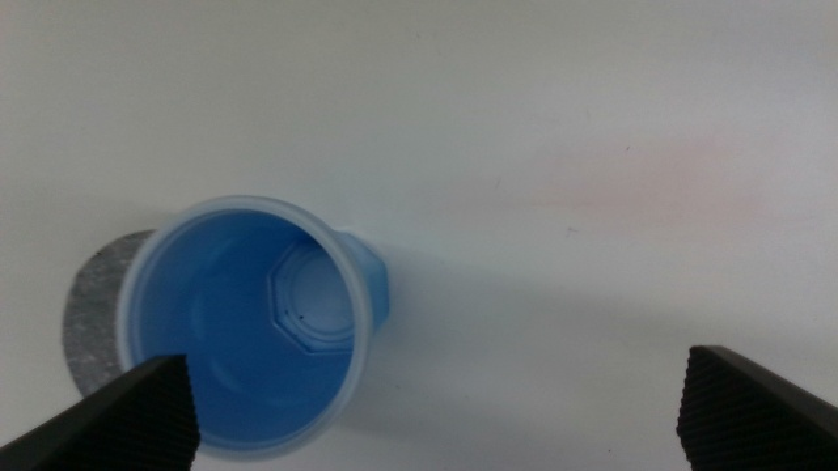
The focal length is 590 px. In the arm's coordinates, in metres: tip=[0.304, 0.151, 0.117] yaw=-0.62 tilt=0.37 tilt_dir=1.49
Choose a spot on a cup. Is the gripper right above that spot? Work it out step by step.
Cup: pixel (250, 342)
Spot straight below the gripper: (495, 304)
Offset right in the picture ≈ -0.091 m
Offset up in the picture ≈ -0.013 m
Picture right, in the arm's axes = (cos(yaw), sin(yaw)) = (cos(-0.62), sin(-0.62)) = (0.814, -0.581)
Picture up, in the arm's axes = (-sin(yaw), cos(yaw)) = (0.581, 0.814)
Move = offset right × picture right + offset up × picture up = -0.091 × (0.814, -0.581) + (-0.013) × (0.581, 0.814) = (-0.082, 0.042) m
Target = tip + move = (0.304, 0.151) + (-0.082, 0.042) = (0.222, 0.193) m
Distance to move = √((-0.082)² + 0.042²) = 0.092 m
Lined up (within 0.02 m)? 0.092 ≥ 0.02, so no
